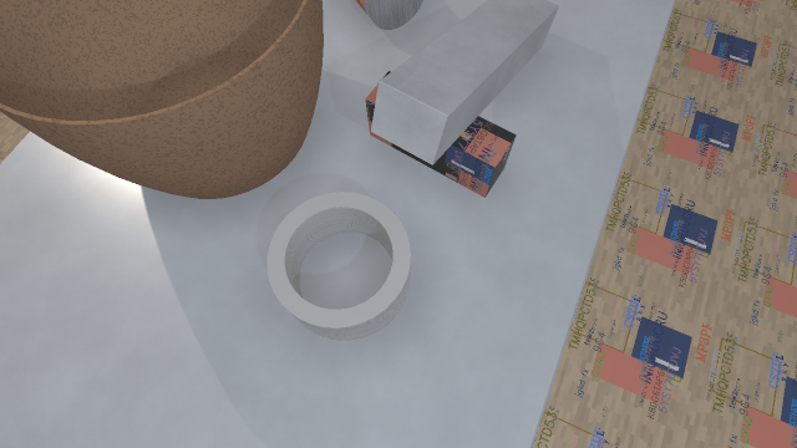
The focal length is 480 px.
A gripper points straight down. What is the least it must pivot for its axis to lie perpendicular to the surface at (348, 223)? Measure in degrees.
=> 90
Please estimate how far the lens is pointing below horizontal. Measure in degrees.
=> 67
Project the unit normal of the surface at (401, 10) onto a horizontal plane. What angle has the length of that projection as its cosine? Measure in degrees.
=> 0
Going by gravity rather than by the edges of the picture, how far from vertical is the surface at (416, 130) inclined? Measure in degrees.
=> 20
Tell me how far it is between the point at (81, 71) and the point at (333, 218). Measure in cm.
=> 24
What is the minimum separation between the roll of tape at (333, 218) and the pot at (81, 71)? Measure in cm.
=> 4
